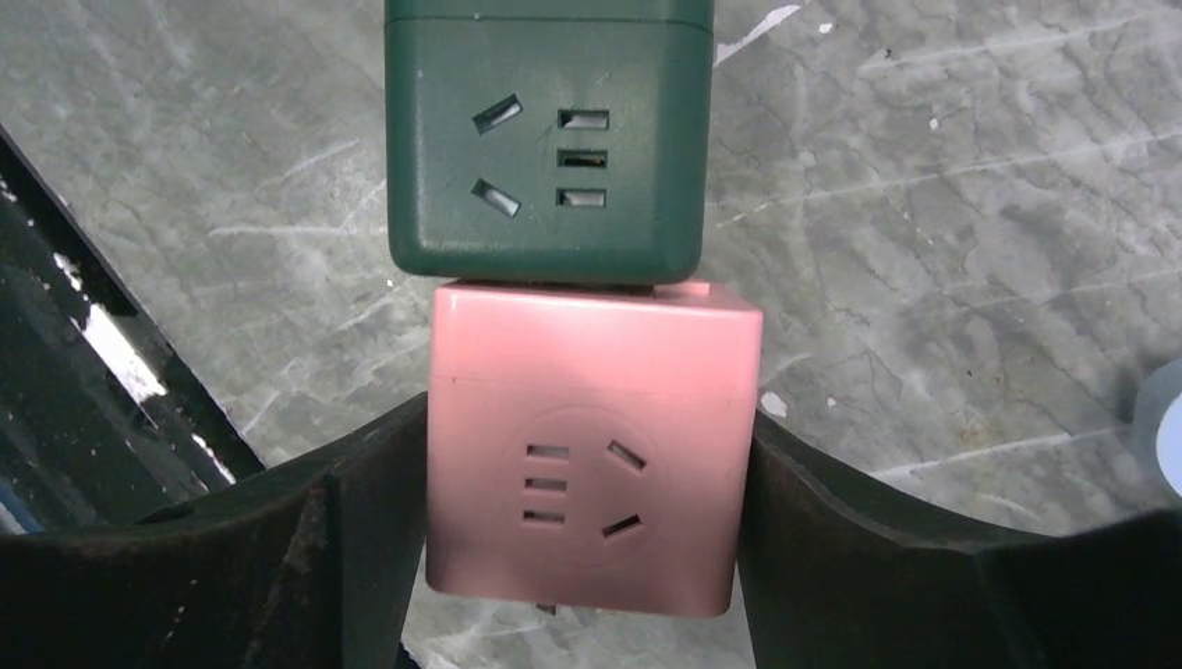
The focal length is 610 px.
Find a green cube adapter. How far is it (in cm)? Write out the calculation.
Location: (548, 91)
Edges: (388, 142), (705, 142)
Size in the image = 705 - 388 = 317 px
Real size: about 5.3 cm
Depth = focal length * real size / size in the image = 610 * 5.3 / 317 = 10.2 cm
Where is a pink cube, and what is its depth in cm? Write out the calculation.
Location: (597, 383)
Edges: (428, 431), (748, 453)
Size in the image = sqrt((748 - 428)^2 + (453 - 431)^2) = 321 px
Real size: about 5.7 cm
Depth = focal length * real size / size in the image = 610 * 5.7 / 321 = 10.8 cm
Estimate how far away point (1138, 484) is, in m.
0.165
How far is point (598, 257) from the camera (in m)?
0.097
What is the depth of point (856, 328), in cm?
16.1
